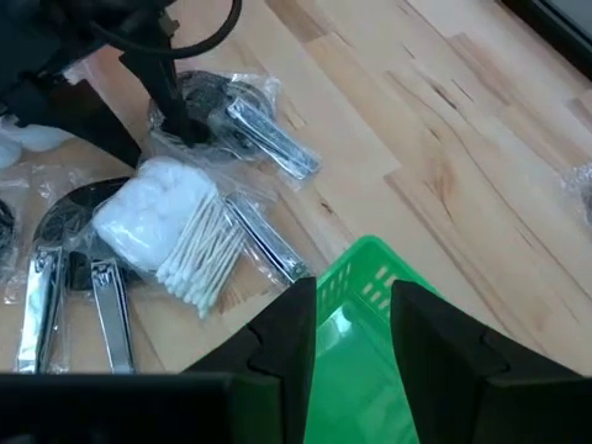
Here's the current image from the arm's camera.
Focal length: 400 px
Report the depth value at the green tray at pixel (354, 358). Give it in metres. 0.251 metres.
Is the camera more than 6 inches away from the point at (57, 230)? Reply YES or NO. YES.
